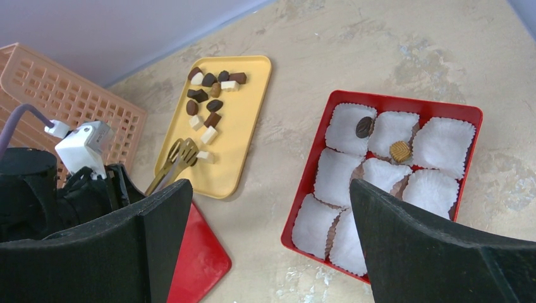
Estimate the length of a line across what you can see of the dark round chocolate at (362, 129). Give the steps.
True size ~ 3.5 cm
Edges: (360, 138), (366, 116)
Apparent size = sqrt((366 - 360)**2 + (138 - 116)**2) = 23 px
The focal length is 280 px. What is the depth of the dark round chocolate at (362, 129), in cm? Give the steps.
Depth = focal length * true size / apparent size = 280 * 3.5 / 23 = 42.6 cm
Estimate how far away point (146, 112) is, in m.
0.693
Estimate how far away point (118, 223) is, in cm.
8.6
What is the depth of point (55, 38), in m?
0.682
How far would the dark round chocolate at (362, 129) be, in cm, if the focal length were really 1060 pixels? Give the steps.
Depth = focal length * true size / apparent size = 1060 * 3.5 / 23 = 161.3 cm
